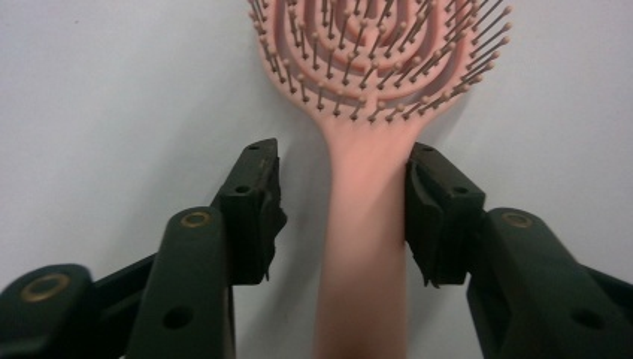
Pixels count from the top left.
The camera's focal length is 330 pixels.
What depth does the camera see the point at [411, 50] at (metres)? 0.089 m.
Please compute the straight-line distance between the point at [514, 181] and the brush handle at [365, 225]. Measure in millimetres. 64 mm.
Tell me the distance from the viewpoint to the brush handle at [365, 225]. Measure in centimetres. 8.1 cm.
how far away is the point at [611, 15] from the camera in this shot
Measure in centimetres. 11.3 cm.
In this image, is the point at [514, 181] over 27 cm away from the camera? No.
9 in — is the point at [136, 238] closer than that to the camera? Yes.
